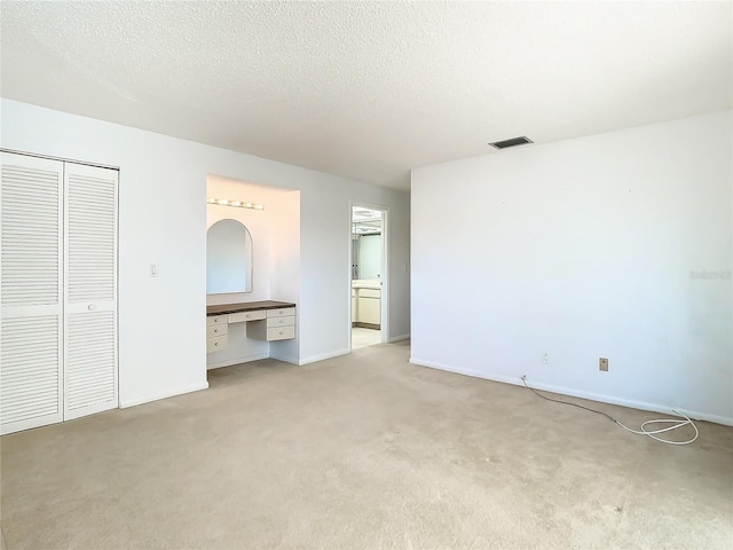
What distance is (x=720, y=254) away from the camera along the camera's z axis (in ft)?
9.93

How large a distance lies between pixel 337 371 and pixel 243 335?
1.33 metres

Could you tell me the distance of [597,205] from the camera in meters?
3.54

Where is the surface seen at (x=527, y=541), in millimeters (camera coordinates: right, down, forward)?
(687, 1137, 1706)

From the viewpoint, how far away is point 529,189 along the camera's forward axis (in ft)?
12.9

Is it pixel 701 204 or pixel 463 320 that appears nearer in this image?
pixel 701 204

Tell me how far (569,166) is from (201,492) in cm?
382

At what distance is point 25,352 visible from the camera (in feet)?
9.45

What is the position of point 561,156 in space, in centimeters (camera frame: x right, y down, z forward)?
(182, -111, 373)

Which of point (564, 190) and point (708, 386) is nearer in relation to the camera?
point (708, 386)

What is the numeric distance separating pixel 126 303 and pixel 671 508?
387 centimetres

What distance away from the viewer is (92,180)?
3184mm

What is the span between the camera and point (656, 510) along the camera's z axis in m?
1.93

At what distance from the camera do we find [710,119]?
10.0 ft

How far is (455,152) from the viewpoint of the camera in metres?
4.12

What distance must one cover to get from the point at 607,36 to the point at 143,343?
3893 millimetres

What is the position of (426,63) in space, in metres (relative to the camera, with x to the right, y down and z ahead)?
(0.34, -1.20, 2.27)

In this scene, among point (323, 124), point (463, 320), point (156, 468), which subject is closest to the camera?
point (156, 468)

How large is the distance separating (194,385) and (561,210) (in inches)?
151

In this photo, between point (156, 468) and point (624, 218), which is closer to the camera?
point (156, 468)

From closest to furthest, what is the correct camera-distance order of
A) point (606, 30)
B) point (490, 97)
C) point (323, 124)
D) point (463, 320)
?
point (606, 30)
point (490, 97)
point (323, 124)
point (463, 320)

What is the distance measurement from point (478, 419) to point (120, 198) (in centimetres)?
339

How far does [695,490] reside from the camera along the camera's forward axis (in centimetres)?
209
